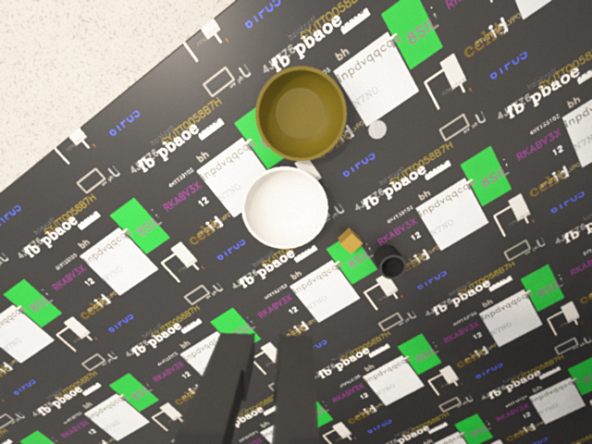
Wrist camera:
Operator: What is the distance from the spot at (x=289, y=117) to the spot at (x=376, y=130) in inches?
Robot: 4
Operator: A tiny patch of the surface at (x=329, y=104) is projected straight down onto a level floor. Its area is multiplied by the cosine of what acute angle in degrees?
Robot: 44
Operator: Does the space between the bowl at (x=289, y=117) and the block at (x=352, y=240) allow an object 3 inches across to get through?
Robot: Yes.
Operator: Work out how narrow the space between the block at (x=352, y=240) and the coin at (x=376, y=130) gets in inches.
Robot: 5
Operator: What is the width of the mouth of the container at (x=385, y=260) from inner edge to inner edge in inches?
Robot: 1
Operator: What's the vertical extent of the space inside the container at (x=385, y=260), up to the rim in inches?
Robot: 1
